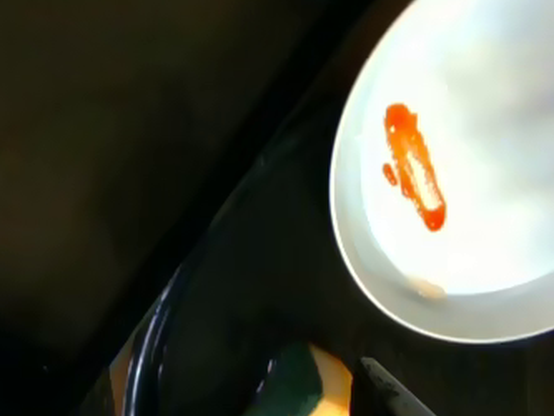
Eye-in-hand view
which is deeper the point at (123,155) or the point at (548,385) The point at (548,385)
i need the depth for the point at (140,237)
(in cm) Round it. 24 cm
Quick check: how far is the point at (513,59) from the point at (548,385)? (in cm) Round it. 18 cm
What's the distance from my viewpoint to the point at (205,102)? (in cm) Round it. 24 cm
Camera-to-point at (281,388) range? (in cm) Round it. 25 cm
How long would a straight line from the point at (281,388) to the point at (123,155) be? (in cm) Round it. 13 cm
the depth at the point at (474,145)? (in cm) Round it. 26 cm
what is distance of the point at (513,59) to the camera
(in cm) Round it. 25 cm
